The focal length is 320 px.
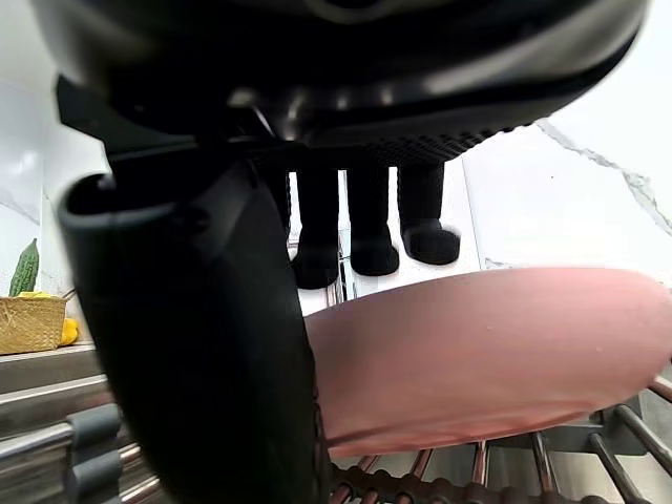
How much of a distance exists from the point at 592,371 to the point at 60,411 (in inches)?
8.37

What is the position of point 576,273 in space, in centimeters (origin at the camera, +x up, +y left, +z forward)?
(-0.5, -7.0, 9.4)

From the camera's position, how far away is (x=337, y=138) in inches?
2.43

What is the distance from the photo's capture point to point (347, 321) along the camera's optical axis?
0.103 metres

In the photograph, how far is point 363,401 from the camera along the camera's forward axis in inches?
3.92

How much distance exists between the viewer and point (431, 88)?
0.166 ft

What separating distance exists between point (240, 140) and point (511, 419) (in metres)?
0.119

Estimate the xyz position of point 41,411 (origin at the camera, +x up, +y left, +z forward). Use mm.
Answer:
(-67, 130, 136)

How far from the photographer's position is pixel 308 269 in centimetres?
11.5

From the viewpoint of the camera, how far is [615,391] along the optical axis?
0.331 feet

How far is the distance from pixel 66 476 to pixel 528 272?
0.182 m

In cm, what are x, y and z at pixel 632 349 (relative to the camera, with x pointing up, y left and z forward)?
(-2.9, -9.2, 9.9)

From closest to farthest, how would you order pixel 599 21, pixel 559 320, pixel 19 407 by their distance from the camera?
pixel 599 21
pixel 559 320
pixel 19 407

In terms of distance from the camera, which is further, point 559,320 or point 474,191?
point 474,191

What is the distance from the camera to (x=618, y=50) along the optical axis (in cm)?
4.9

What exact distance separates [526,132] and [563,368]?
0.326 meters

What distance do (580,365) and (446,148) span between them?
84 millimetres

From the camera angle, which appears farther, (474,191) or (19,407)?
(474,191)

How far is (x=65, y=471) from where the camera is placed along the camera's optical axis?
0.403ft

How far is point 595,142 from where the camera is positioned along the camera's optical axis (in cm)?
31.8

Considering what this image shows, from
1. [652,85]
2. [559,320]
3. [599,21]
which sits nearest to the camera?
[599,21]

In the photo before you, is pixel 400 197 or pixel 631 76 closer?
pixel 400 197

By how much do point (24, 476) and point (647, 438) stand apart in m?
0.277
